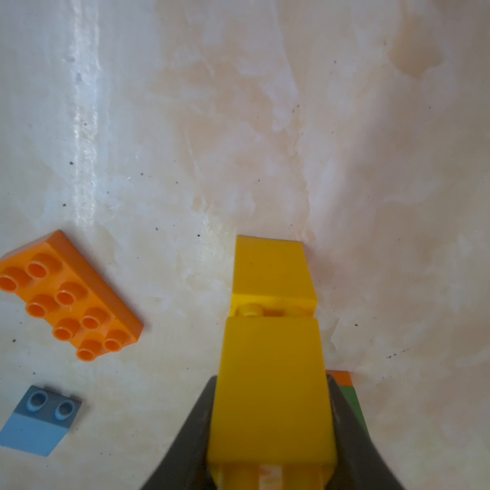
Determine which of the blue brick at pixel <38, 424> and the yellow lego brick at pixel <272, 426> is closer to the gripper's fingertips and name it.

yellow lego brick

In the direction the gripper is pointing, would moving 5 cm leave the fingertips short of the orange brick at pixel <43, 271>?

Nope.

Is the gripper to the left or right of the orange brick at pixel <43, 271> in the image?

right

The orange brick at pixel <43, 271> remains still. In the picture, must the blue brick at pixel <38, 424> travel down or up to get to it?

up

